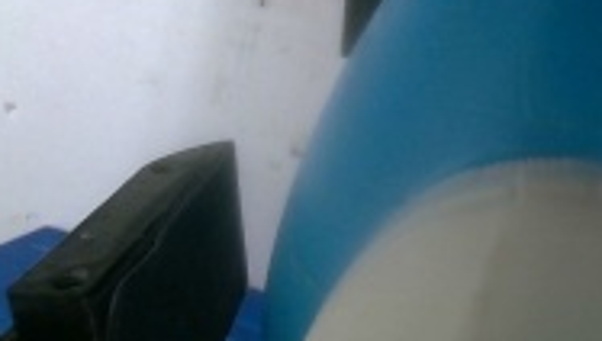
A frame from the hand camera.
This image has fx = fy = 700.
the point at column 307, row 24 z distance from camera (millimeters): 350
distance from camera to the point at column 429, row 197 (millimeters): 61
the point at column 429, row 117 z distance from camera (millimeters): 66
camera range to the point at column 313, row 17 (millimeters): 349
